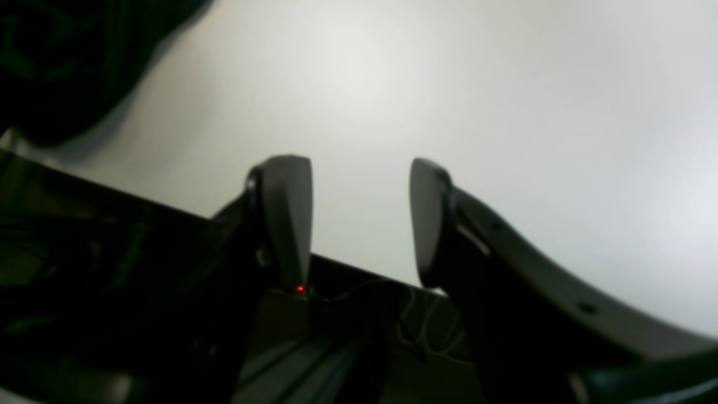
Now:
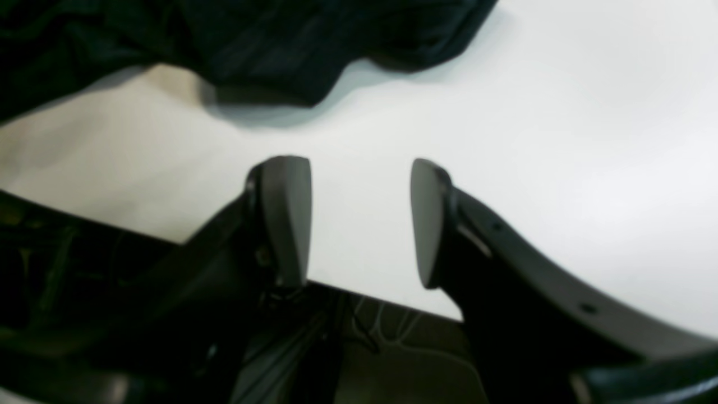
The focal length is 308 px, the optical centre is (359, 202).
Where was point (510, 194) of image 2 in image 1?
[621, 204]
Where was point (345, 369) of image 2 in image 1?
[389, 375]
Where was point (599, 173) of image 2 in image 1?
out of view
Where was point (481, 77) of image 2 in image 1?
[585, 81]
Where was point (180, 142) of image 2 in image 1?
[278, 146]
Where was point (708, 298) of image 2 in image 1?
out of view
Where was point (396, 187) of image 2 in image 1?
[494, 193]
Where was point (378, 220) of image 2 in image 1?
hidden
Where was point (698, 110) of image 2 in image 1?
out of view
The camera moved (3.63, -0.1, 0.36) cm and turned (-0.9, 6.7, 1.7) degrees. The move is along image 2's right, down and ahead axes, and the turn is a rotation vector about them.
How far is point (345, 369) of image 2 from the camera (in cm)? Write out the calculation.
In image 1: (389, 375)
Lens distortion: small
Without the rotation = (389, 375) rotated by (0.9, -6.7, -1.7) degrees = (358, 367)
Parallax in x = 358 − 345 = 13 px
Pixels from centre = 358 − 359 = -1 px
Depth = (focal length × move right − pixels from centre × move ahead) ÷ parallax = (308 × 3.63 − (-1) × 0.36) ÷ 13 = (1118.04 − (-0.36)) ÷ 13 = 1118.4 ÷ 13 = 86.0 cm
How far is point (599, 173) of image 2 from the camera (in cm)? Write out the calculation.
In image 1: out of view, so can't triangulate
Depth ≈ 18.2 cm
